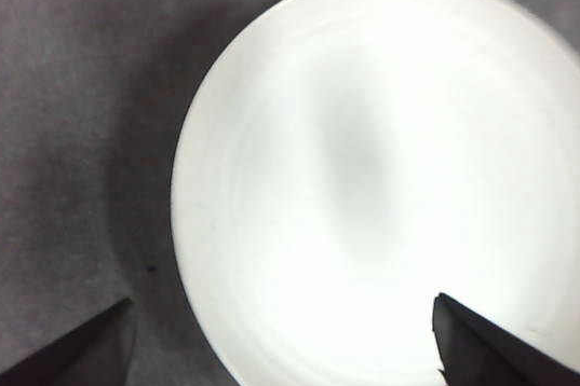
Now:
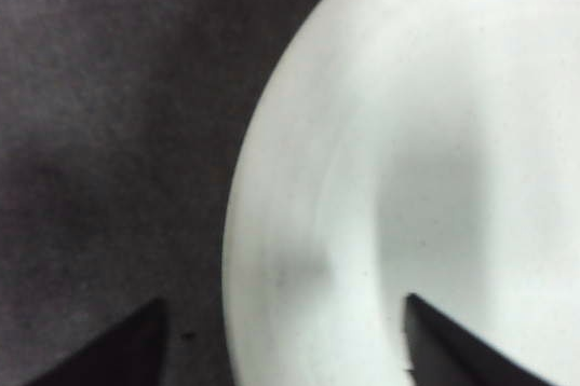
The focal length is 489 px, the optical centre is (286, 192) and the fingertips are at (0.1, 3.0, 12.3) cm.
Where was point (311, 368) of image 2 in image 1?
[236, 283]
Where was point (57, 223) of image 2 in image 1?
[59, 195]
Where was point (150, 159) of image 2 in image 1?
[122, 151]
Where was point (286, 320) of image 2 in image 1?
[218, 251]
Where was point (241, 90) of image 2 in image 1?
[181, 104]
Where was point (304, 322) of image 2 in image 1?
[231, 253]
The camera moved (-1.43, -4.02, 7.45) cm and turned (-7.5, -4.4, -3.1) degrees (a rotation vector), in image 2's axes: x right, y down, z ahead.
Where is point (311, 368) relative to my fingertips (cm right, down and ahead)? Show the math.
In image 1: (236, 283)
Lens distortion: small
Corrected for the turn = (236, 283) rotated by (7.5, 4.4, 3.1) degrees = (271, 216)
Parallax in y = 216 - 368 = -152 px
Pixels from centre = 216 - 192 = 24 px
Depth = (focal length × move down - pixels from centre × move ahead) / parallax = (489 × (-4.02) - 24 × 7.45) / (-152) = (-1965.78 - 178.8) / (-152) = -2144.58 / (-152) = 14.1 cm
Right of the camera = (x - centre x) × depth / focal length = (311 - 286) × 14.1 / 489 = 0.7 cm
Down from the camera = (y - centre y) × depth / focal length = (368 - 192) × 14.1 / 489 = 5.1 cm
From the fingertips = (right, down, depth) - fingertips = (0.7, 5.1, 14.1) - (0.1, 3.0, 12.3) = (0.6, 2.1, 1.8) cm
Would closing now pinch that exact spot? no
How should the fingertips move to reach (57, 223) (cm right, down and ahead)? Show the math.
In image 1: (59, 195)
Lens distortion: small
Corrected for the turn = (59, 195) rotated by (7.5, 4.4, 3.1) degrees = (103, 121)
Parallax in y = 121 - 223 = -102 px
Pixels from centre = 121 - 192 = -71 px
Depth = (focal length × move down - pixels from centre × move ahead) / parallax = (489 × (-4.02) - (-71) × 7.45) / (-102) = (-1965.78 - (-528.95)) / (-102) = -1436.83 / (-102) = 14.1 cm
Right of the camera = (x - centre x) × depth / focal length = (57 - 286) × 14.1 / 489 = -6.6 cm
Down from the camera = (y - centre y) × depth / focal length = (223 - 192) × 14.1 / 489 = 0.9 cm
From the fingertips = (right, down, depth) - fingertips = (-6.6, 0.9, 14.1) - (0.1, 3.0, 12.3) = (-6.7, -2.1, 1.8) cm
Would closing now pinch that exact spot? no
